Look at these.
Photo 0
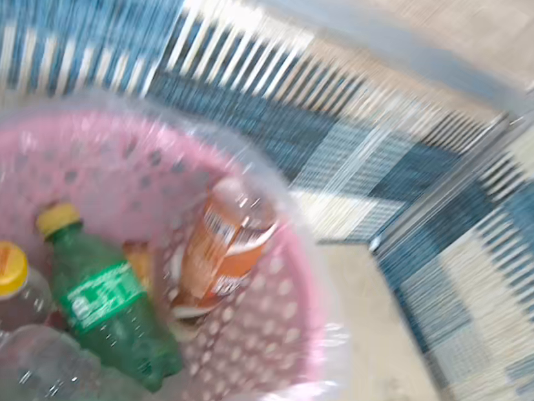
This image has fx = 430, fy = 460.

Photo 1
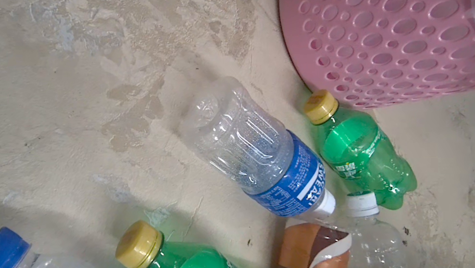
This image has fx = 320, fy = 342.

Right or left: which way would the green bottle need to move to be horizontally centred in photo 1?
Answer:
left
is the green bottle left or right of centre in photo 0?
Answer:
left
